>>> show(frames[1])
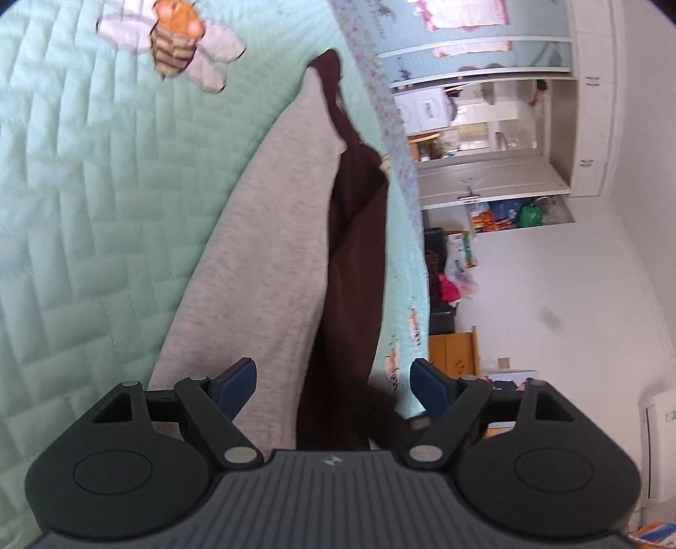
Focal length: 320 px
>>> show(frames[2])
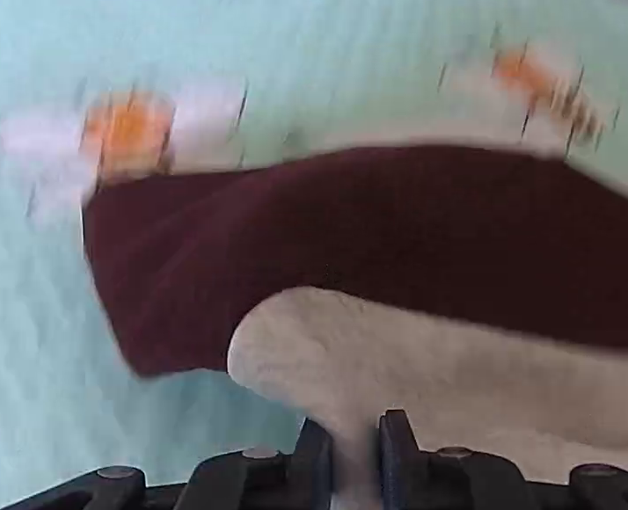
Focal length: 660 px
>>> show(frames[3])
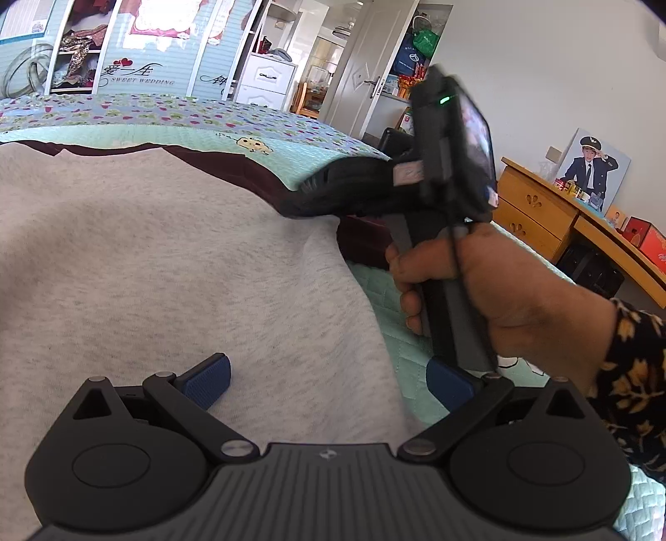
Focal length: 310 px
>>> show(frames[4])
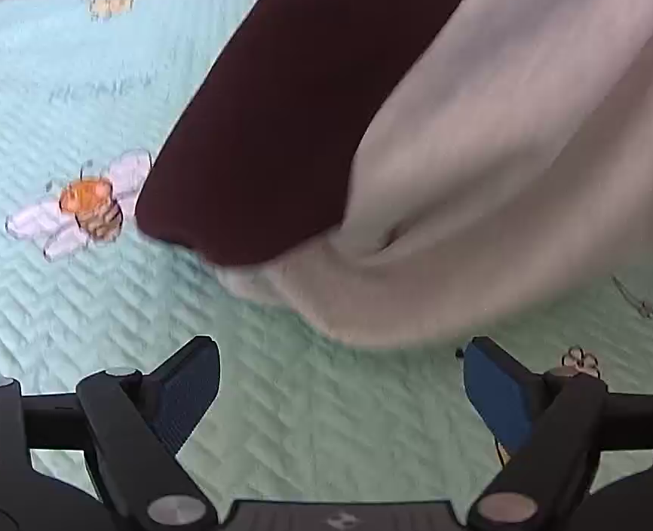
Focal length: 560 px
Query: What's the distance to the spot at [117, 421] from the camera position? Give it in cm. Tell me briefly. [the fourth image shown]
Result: Depth: 8.3 centimetres.
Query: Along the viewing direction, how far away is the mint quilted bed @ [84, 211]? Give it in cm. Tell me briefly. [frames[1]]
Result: Close to 9.7 centimetres.
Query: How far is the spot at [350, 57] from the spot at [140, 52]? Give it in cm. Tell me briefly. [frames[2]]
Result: Just about 16.3 centimetres.
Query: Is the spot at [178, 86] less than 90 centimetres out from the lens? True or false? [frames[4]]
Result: True
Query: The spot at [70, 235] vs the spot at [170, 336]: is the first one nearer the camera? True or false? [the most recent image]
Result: False
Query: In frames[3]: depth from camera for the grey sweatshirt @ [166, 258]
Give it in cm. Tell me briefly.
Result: 15.9 centimetres from the camera.
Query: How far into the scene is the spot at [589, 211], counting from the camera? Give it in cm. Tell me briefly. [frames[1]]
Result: About 223.0 centimetres from the camera.
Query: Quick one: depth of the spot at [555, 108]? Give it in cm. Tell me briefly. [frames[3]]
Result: Approximately 130.4 centimetres.
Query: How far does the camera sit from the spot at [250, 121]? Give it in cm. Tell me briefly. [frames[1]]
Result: Approximately 22.8 centimetres.
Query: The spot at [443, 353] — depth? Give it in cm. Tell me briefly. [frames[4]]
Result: It's roughly 37.5 centimetres from the lens.
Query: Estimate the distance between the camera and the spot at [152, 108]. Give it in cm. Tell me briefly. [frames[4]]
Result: It's 57.7 centimetres away.
